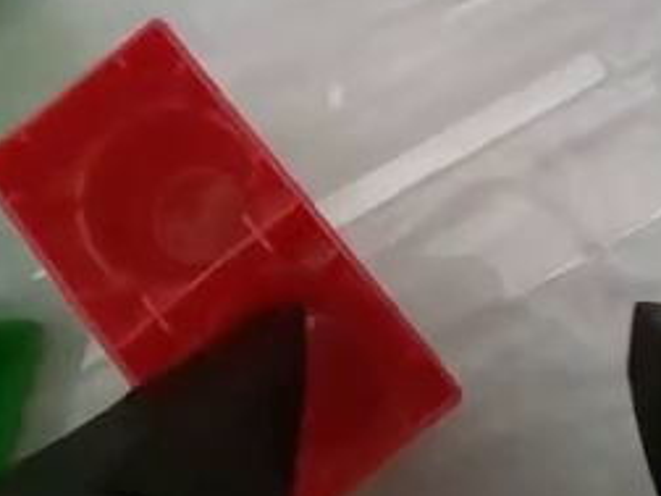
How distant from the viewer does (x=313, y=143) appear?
14.7 centimetres

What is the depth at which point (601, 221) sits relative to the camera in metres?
0.14

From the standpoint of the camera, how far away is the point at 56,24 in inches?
6.00

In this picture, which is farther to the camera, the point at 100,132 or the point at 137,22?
the point at 137,22

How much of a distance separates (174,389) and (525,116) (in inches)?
3.41

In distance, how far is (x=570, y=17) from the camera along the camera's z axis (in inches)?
5.67

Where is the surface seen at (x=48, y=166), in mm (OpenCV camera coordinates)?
(-36, -11, 110)

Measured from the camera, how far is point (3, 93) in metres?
0.15

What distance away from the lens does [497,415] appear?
0.14 metres

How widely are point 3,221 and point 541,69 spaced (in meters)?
0.10

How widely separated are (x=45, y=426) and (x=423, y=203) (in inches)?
2.89

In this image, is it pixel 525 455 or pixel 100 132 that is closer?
pixel 100 132

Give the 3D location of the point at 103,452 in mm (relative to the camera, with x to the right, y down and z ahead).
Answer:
(-18, 16, 69)

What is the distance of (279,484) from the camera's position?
9.4 cm

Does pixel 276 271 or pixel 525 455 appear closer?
pixel 276 271

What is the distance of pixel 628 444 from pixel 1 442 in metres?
0.10

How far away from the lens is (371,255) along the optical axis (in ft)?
0.47

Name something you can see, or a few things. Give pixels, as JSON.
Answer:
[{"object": "red block", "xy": [216, 250]}]
